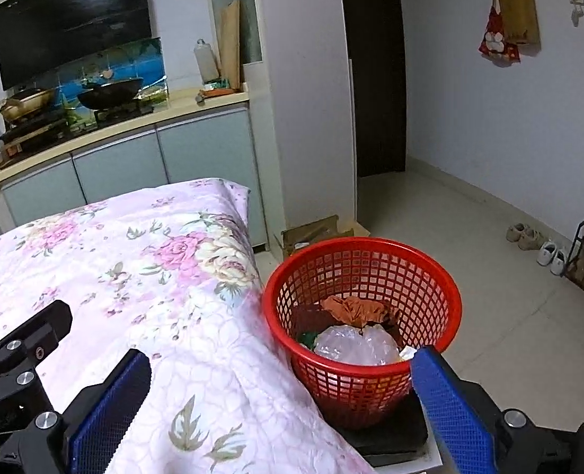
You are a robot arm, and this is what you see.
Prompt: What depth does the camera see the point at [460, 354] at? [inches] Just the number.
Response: 38.2

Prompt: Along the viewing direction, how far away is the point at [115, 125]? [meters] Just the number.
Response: 1.082

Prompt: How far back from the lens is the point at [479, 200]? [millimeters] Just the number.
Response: 1913

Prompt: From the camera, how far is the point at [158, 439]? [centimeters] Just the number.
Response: 18.2

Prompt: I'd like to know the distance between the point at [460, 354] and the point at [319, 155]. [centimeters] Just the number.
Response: 87.6

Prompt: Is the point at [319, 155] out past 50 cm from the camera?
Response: Yes

